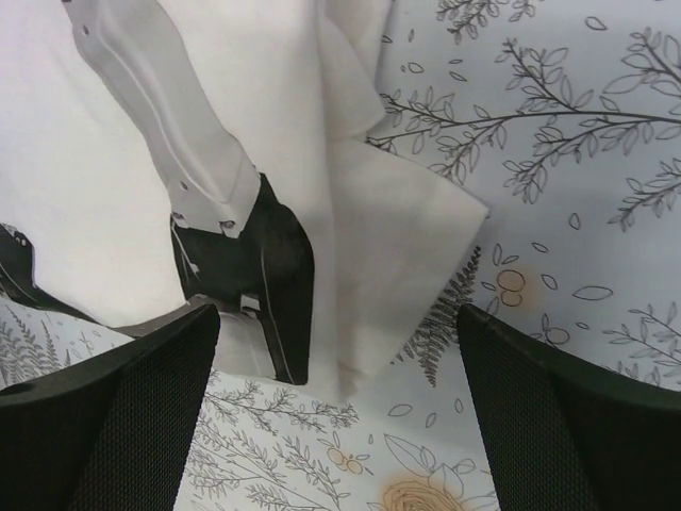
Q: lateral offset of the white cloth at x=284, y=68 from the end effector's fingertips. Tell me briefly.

Best guess: 0.5 inches to the left.

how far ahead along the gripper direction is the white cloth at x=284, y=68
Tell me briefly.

1.1 inches ahead.

